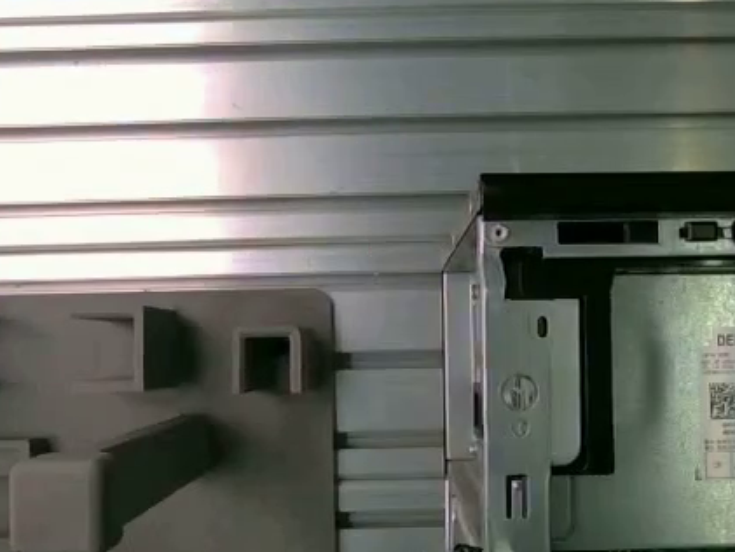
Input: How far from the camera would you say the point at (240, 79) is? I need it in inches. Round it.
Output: 14 in
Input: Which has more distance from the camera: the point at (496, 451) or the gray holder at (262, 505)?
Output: the gray holder at (262, 505)
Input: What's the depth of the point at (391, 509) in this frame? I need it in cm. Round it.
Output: 34 cm
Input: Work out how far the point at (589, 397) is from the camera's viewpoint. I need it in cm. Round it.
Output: 18 cm
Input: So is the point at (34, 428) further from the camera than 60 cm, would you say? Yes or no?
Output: no
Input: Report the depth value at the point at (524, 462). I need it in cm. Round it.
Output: 18 cm
